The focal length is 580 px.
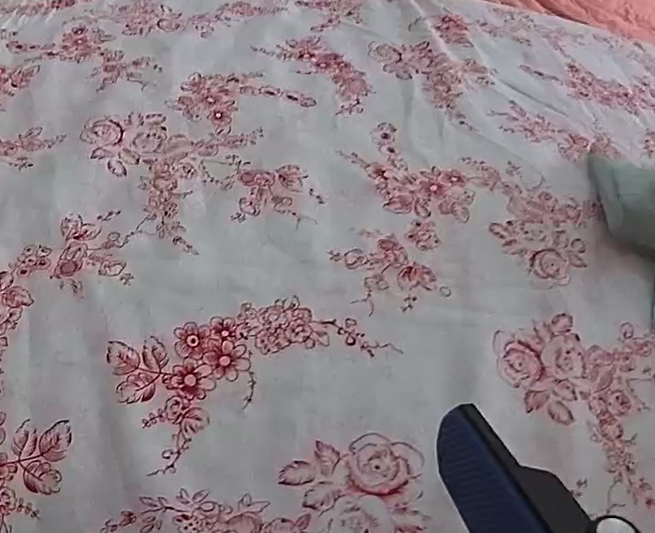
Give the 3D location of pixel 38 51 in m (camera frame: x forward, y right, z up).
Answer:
(0.247, -0.140, 0.108)

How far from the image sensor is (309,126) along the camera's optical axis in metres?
0.228

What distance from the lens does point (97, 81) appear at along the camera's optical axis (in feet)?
0.767

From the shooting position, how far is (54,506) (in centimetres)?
11.5

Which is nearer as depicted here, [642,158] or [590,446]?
[590,446]

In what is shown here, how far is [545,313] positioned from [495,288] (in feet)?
0.062

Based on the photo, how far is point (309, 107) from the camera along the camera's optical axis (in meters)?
0.238

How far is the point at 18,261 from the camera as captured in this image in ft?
0.524

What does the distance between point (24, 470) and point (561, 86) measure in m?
0.307

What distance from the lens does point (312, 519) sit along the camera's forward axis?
12.6 centimetres

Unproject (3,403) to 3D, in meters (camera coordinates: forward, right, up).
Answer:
(0.129, -0.082, -0.036)

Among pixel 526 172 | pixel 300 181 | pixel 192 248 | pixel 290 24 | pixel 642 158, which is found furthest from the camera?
pixel 290 24

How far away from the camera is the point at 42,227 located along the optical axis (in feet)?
0.560

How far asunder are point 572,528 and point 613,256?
0.504 feet

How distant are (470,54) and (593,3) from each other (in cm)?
128.6

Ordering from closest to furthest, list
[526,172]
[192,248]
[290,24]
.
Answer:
[192,248] → [526,172] → [290,24]

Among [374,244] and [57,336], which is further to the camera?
[374,244]

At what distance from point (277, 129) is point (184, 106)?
0.041 meters

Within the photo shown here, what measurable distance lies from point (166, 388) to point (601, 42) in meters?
0.374

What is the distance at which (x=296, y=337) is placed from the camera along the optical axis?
15.9cm

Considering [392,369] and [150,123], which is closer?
[392,369]

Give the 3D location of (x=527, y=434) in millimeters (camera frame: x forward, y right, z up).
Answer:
(150, 57, -46)

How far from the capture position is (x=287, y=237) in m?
0.184
